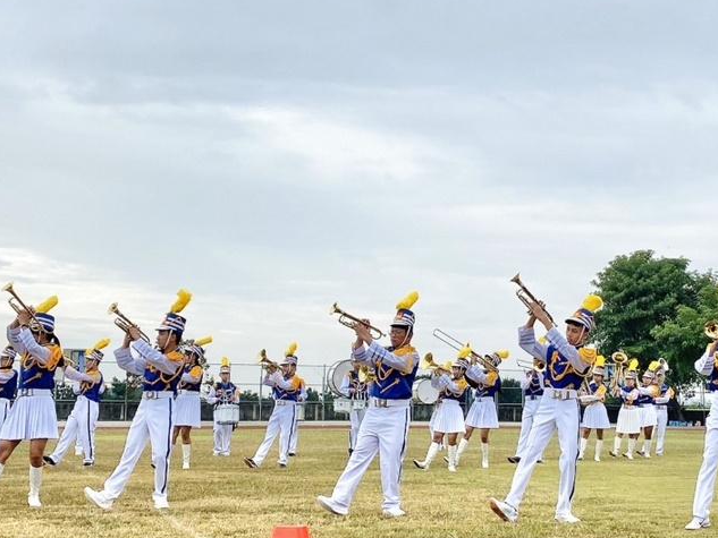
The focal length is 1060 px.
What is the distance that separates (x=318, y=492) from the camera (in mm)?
16531

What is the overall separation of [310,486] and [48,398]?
16.0ft

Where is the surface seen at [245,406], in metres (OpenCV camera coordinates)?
(-5.62, 6.87, 53.83)

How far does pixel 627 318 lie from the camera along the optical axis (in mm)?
74911

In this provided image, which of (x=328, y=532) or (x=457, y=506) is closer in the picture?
(x=328, y=532)

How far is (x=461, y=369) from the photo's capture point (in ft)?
75.3

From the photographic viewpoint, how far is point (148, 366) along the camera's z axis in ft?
44.9

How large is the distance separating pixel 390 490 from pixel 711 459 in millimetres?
3919

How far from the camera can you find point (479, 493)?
1652 centimetres

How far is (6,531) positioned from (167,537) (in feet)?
5.68

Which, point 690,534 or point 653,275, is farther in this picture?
point 653,275

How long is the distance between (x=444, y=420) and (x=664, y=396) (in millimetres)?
10296

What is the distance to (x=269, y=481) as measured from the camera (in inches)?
717

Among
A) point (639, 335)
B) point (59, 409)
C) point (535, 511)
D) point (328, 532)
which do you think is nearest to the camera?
point (328, 532)

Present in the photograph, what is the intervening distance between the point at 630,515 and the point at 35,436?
7715 millimetres

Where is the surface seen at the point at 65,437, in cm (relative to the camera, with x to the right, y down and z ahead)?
(-631, 365, 2358)

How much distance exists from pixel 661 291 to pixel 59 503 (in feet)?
217

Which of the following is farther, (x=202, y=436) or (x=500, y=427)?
(x=500, y=427)

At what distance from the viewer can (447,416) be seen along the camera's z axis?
22530 millimetres

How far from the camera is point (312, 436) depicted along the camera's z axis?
39732 mm

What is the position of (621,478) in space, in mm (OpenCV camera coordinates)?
(5072, 4071, 20285)

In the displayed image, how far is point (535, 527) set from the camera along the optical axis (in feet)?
39.6

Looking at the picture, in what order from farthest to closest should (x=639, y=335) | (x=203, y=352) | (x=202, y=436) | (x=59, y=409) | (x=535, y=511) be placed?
(x=639, y=335) → (x=59, y=409) → (x=202, y=436) → (x=203, y=352) → (x=535, y=511)
